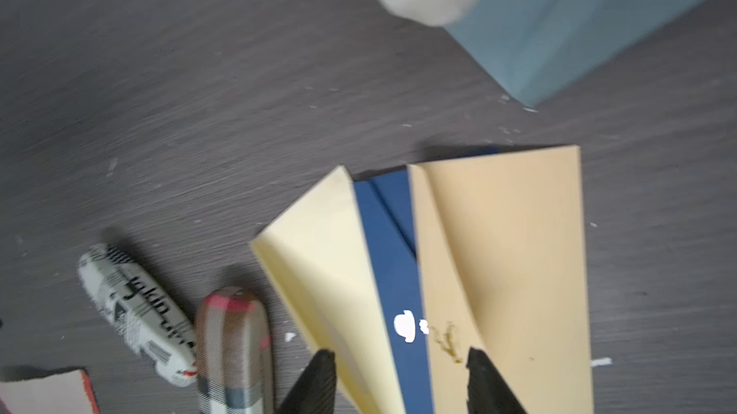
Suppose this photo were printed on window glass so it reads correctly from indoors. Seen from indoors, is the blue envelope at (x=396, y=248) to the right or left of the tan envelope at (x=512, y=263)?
left
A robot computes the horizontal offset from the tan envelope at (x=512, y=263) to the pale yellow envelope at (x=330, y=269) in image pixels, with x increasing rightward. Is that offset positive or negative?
negative
